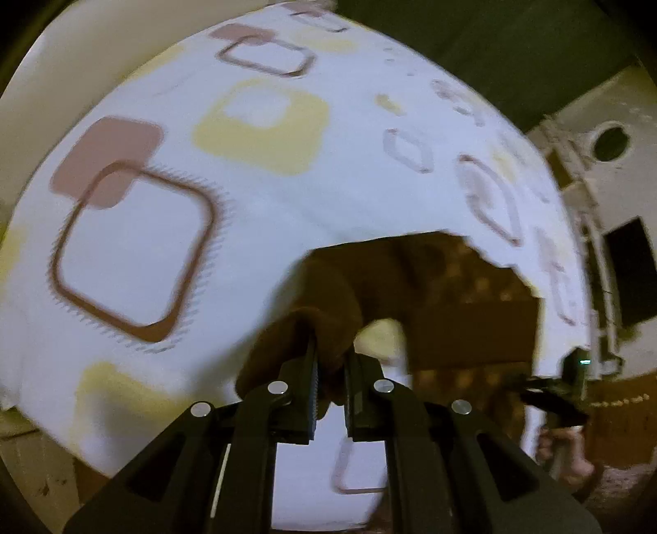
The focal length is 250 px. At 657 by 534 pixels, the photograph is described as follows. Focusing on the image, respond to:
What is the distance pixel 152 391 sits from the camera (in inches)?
7.94

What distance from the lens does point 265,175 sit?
33.2cm

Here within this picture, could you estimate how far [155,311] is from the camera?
0.757ft

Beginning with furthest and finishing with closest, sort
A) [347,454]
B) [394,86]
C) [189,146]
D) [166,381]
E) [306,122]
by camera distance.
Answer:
[394,86], [306,122], [189,146], [347,454], [166,381]

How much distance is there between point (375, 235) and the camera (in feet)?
1.199

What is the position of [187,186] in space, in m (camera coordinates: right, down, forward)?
(-0.194, -0.118, 0.285)

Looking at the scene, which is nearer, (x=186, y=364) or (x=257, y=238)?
(x=186, y=364)

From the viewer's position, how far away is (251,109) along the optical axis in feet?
1.183

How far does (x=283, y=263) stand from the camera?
1.001 ft

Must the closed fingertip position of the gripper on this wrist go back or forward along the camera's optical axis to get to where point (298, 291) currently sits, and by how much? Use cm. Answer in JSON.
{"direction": "forward", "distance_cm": 17.0}

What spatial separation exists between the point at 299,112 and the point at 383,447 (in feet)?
1.850

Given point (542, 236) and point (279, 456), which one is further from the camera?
point (542, 236)

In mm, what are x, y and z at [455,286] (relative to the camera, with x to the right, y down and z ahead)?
(211, 22, 389)

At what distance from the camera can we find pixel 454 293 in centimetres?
38.4

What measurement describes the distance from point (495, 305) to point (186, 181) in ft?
1.880

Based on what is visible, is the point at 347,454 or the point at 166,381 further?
the point at 347,454

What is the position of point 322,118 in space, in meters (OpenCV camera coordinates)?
(-0.015, -0.296, 0.413)

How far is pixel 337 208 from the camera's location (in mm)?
358

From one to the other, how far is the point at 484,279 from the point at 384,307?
0.254 m

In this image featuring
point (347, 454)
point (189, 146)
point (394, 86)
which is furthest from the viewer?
point (394, 86)

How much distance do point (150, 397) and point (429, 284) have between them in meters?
0.409

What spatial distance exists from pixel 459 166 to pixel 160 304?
67.3 centimetres

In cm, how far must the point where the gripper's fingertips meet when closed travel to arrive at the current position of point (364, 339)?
19.3

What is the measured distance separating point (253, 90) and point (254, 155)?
0.608 feet

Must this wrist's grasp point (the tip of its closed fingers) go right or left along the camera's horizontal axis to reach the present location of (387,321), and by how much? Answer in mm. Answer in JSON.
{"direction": "right", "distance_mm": 77}

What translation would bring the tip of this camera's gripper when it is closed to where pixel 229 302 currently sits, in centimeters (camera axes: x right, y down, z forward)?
(-11.5, -0.3, 13.7)

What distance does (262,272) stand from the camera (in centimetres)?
29.2
